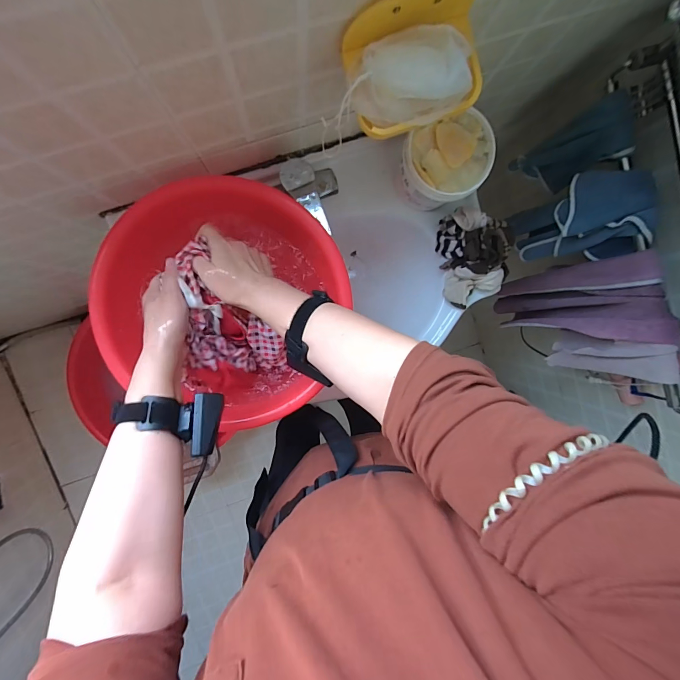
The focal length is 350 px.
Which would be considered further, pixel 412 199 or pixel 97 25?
pixel 412 199

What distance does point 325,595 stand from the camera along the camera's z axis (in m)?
0.24

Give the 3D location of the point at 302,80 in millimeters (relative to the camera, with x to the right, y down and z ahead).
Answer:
(-42, -289, 385)

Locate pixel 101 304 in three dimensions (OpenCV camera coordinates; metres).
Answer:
(-0.321, -0.048, 0.465)

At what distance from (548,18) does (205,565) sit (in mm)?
1678

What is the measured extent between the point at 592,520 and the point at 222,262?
411 millimetres

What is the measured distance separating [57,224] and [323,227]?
37.9 centimetres

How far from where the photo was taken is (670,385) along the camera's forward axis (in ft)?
1.88

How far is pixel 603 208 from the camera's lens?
22.10 inches

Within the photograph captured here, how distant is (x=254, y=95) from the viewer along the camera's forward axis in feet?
1.26

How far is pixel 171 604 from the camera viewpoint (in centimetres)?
30.3

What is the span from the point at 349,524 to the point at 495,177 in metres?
1.00

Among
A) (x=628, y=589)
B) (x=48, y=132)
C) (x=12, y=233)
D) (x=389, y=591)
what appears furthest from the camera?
(x=12, y=233)

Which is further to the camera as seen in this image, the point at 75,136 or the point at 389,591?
the point at 75,136

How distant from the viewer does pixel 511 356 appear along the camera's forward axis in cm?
119.6

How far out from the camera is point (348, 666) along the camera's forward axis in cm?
19.3

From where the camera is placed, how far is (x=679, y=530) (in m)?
0.14

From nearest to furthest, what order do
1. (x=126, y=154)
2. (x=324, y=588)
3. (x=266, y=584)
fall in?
(x=324, y=588)
(x=266, y=584)
(x=126, y=154)

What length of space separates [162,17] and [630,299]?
712 millimetres

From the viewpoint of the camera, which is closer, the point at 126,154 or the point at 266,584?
the point at 266,584

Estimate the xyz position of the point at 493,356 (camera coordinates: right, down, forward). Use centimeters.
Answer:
(57.7, 6.3, 130.0)

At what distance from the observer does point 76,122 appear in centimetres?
33.7

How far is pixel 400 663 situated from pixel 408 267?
0.56 m
